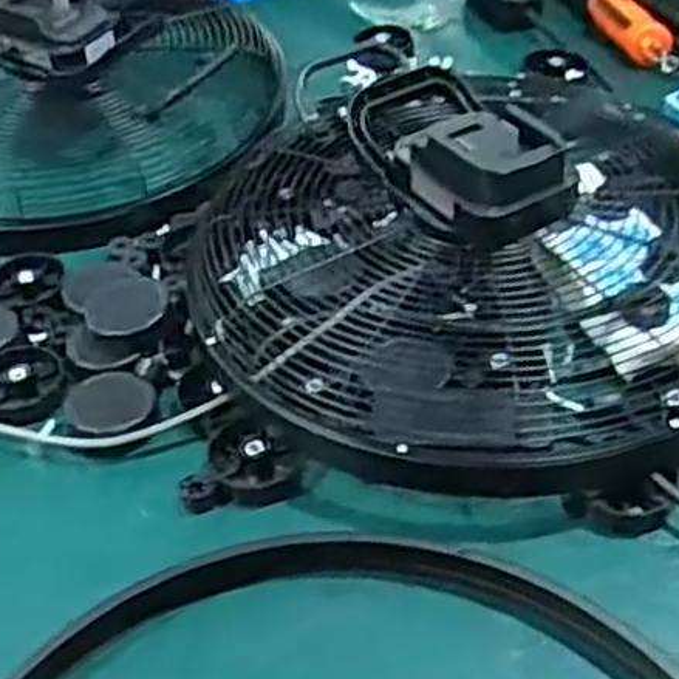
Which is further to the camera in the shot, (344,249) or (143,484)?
(344,249)

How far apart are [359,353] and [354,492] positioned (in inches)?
4.38

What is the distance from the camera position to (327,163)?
0.91 metres

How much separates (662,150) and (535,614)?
45.4 cm

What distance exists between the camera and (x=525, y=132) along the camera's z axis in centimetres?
70.4

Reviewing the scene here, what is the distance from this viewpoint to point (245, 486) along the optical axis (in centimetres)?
65.7

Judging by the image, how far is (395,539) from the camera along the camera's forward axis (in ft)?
2.09

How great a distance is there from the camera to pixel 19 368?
2.444 ft

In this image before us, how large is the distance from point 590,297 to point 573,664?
11.58 inches

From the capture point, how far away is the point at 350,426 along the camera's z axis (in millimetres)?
656

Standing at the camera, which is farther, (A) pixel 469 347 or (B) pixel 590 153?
(B) pixel 590 153

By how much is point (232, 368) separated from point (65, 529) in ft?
0.52

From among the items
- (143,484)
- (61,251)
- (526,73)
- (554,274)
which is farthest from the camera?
(526,73)

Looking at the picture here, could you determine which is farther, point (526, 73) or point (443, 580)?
point (526, 73)

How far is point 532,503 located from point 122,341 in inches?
12.73

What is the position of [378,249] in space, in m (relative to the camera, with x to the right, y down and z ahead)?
(0.032, -0.073, 0.823)

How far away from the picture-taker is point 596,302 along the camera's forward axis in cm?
73.5

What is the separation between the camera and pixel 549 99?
38.41 inches

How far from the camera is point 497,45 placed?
1096mm

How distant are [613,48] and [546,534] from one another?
65.3cm

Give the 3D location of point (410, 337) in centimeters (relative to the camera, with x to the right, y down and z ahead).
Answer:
(5.3, -0.1, 73.7)

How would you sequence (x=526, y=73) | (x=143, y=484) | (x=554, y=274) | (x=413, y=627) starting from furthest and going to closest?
1. (x=526, y=73)
2. (x=554, y=274)
3. (x=143, y=484)
4. (x=413, y=627)

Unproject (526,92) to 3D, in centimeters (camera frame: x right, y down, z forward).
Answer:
(18.4, -24.3, 99.9)
